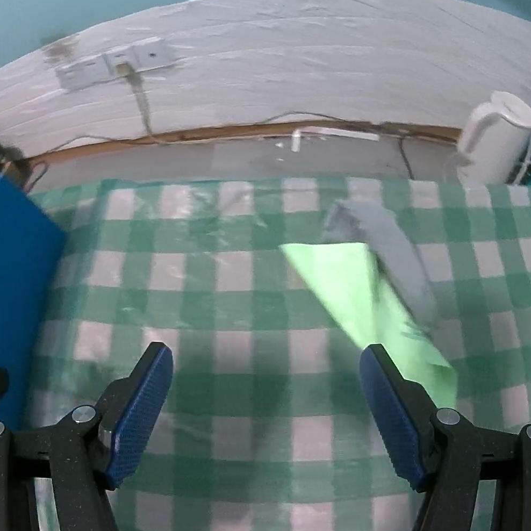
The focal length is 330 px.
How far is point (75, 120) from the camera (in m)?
0.824
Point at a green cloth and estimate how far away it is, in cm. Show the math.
Position in the image: (343, 274)
Edges: (350, 338), (400, 301)
Apparent size = √((400 − 350)² + (338 − 301)²) = 62 px
True size ≈ 4.9 cm
Depth = focal length × true size / apparent size = 330 × 4.9 / 62 = 26.1 cm
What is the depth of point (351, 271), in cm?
25.1
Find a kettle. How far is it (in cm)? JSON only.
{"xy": [495, 136], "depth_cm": 55.1}
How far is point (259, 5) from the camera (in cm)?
53.4
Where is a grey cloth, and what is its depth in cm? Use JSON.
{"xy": [352, 221], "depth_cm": 26.2}
